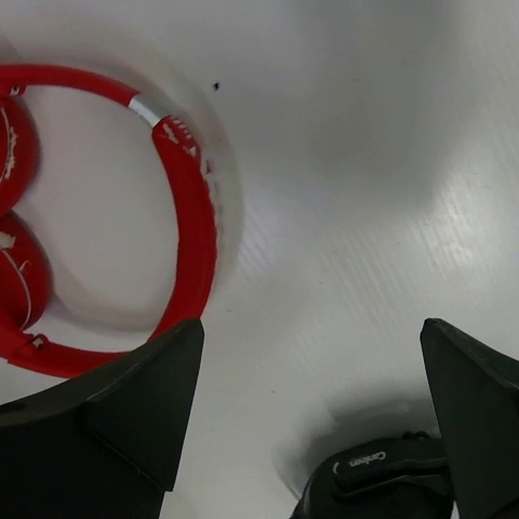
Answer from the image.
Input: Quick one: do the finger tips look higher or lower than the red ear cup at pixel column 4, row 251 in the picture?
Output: In the picture, the finger tips appear lower than the red ear cup at pixel column 4, row 251.
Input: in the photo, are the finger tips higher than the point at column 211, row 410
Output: Yes.
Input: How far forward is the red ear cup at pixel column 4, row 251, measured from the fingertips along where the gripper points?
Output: Roughly 7.7 centimeters ahead of the tips.
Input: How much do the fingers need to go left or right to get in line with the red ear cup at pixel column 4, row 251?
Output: Something like 16.9 centimeters left.
